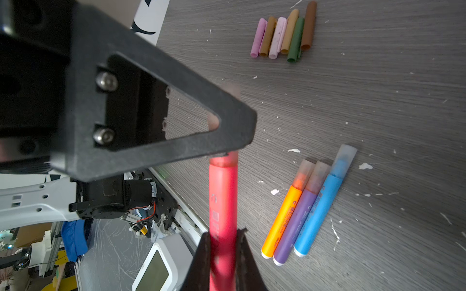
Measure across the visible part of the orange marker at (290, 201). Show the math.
True size ≈ 13.1 cm
Edge pixels: (264, 257), (309, 161)
Size in pixels = √((309 − 264)² + (257 − 161)²) = 106 px
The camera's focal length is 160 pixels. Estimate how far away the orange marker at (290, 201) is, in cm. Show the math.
Depth = focal length × true size ÷ size in pixels = 160 × 13.1 ÷ 106 = 19.8 cm
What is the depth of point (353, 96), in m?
0.193
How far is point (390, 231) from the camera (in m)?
0.160
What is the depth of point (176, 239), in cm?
30.9
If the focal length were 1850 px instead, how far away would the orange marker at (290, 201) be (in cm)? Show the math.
Depth = focal length × true size ÷ size in pixels = 1850 × 13.1 ÷ 106 = 228.6 cm
